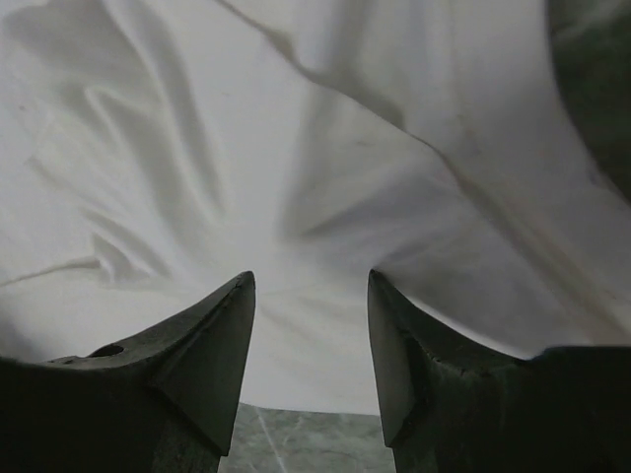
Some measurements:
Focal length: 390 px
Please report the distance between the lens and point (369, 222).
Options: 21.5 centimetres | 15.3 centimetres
15.3 centimetres
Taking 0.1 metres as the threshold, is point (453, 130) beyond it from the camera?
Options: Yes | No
Yes
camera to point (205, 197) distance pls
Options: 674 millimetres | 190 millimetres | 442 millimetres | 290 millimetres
190 millimetres
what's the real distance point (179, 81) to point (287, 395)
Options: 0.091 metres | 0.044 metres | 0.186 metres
0.186 metres
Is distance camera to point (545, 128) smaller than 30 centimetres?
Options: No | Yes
Yes
